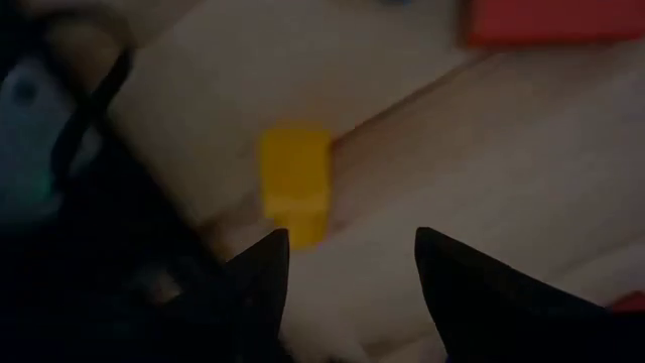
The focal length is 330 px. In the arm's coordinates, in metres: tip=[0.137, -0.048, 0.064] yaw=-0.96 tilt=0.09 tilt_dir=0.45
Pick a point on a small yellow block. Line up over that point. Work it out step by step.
Small yellow block: at (295, 184)
Where the gripper would land: (341, 184)
Offset right in the image ~ -0.023 m
Offset up in the image ~ 0.009 m
Image right, in the arm's axes = (cos(yaw), sin(yaw)) = (cos(-0.96), sin(-0.96)) = (0.574, -0.819)
Image up, in the arm's axes = (-sin(yaw), cos(yaw)) = (0.819, 0.574)
Move = offset right * image right + offset up * image up = -0.023 * (0.574, -0.819) + 0.009 * (0.819, 0.574) = (-0.006, 0.024) m
New position = tip + move = (0.137, -0.048) + (-0.006, 0.024) = (0.131, -0.024) m
Length of the move = sqrt((-0.006)**2 + 0.024**2) = 0.025 m
Already lined up (within 0.02 m)? 0.025 >= 0.02, so no
